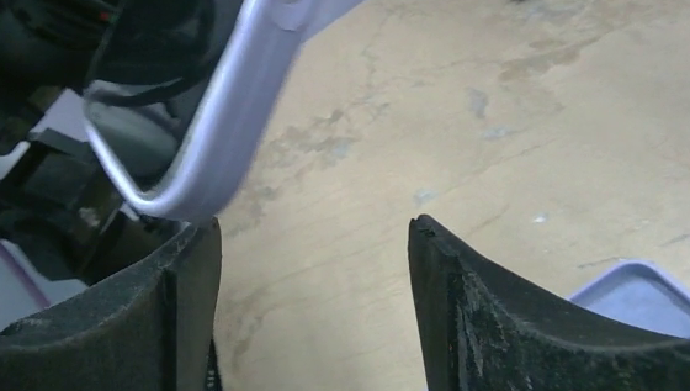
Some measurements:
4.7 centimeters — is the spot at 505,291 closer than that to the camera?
no
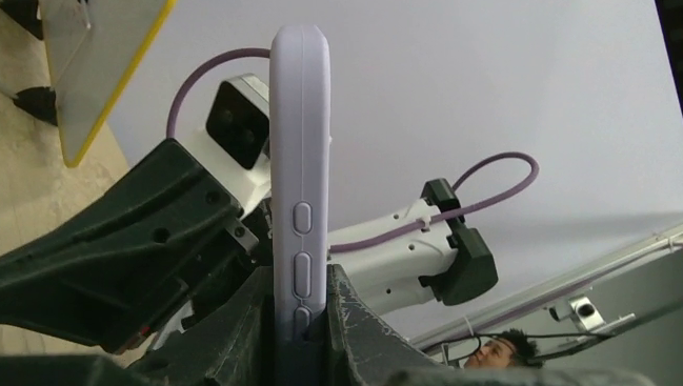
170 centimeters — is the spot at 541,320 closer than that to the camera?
yes
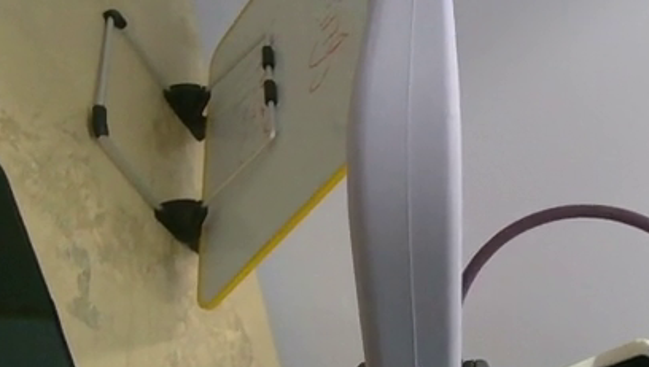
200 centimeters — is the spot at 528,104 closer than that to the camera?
yes
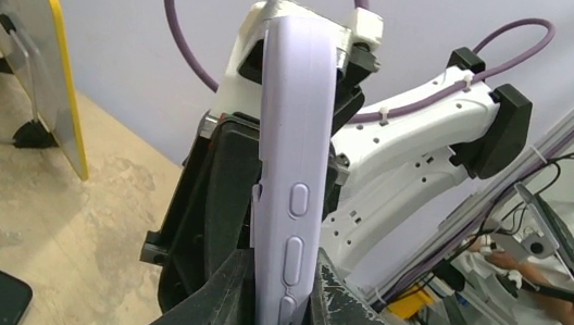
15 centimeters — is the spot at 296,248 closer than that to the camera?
yes
